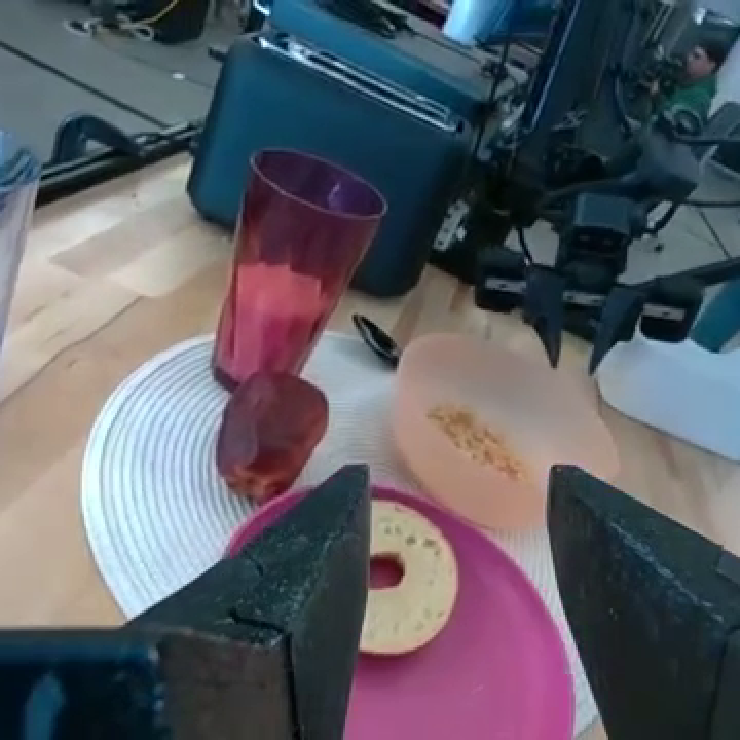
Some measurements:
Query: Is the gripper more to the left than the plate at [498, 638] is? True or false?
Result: True.
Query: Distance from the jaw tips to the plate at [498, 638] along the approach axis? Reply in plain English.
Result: The forward offset of the plate at [498, 638] from the gripper's fingertips along the approach axis is 0.213 m.
